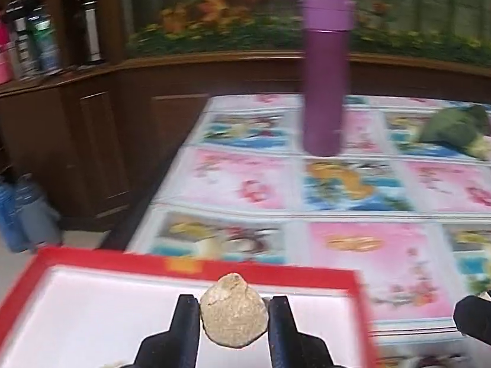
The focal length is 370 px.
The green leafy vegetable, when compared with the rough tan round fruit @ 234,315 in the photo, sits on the right.
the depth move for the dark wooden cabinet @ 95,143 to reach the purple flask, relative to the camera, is closer
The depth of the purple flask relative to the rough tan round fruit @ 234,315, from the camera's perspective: farther.
